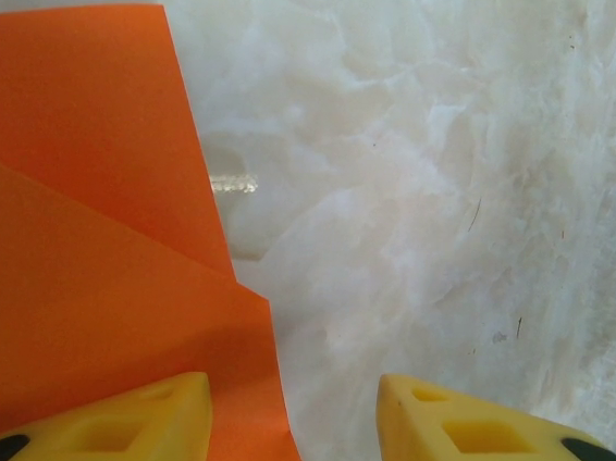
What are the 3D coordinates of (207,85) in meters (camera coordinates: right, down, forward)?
(-0.020, -0.029, 0.085)

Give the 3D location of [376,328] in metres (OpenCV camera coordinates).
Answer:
(0.021, 0.030, 0.131)

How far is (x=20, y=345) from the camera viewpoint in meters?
0.067

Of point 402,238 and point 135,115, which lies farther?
point 402,238

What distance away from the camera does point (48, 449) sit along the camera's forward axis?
58mm

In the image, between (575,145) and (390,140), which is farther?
(575,145)

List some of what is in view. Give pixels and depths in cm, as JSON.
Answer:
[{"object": "table", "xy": [438, 190], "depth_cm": 14.4}]

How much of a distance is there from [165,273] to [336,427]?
7.5 centimetres

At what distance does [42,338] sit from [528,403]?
0.767 feet

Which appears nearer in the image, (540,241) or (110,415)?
(110,415)

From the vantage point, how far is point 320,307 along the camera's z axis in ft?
0.375

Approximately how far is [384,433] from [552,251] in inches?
6.78

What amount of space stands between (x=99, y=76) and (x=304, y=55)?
48mm

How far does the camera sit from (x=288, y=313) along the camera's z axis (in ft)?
0.352

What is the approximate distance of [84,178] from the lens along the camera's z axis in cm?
7.1

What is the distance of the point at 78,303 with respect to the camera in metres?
0.072

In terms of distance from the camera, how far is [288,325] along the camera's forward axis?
0.108 metres

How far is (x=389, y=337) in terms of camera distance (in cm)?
13.7
